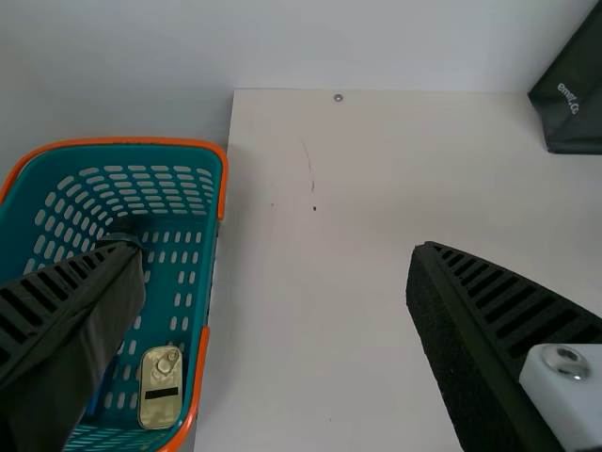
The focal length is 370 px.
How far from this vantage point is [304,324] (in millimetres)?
434

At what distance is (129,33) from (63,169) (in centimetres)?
21.4

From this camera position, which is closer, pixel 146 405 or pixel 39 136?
pixel 146 405

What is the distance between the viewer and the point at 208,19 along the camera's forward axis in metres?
0.498

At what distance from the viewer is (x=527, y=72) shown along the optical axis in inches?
22.35

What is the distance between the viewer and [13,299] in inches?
3.27

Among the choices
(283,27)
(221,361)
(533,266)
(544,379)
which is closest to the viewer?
(544,379)

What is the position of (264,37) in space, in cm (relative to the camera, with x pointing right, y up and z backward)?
(-5.2, 26.2, -52.2)

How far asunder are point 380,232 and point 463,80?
0.301 metres

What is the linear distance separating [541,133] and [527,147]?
0.133 ft

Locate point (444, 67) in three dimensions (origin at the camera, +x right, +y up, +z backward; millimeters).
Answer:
(222, 236, -563)

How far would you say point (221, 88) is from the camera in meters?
0.603

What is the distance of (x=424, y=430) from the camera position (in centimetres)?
38.5

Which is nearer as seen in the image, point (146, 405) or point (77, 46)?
point (146, 405)

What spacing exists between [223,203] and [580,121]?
1.648 ft

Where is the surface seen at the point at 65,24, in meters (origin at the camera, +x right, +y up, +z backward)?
(-0.329, 0.272, -0.507)

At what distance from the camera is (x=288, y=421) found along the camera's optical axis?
1.272ft

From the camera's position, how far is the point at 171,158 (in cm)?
51.5

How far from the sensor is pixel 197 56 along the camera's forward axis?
55.0 centimetres

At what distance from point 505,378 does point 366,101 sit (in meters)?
0.575

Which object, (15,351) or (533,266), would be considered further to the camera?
(533,266)

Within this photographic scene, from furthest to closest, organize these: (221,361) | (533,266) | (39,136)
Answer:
(39,136), (533,266), (221,361)

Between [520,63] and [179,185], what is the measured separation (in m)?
0.556
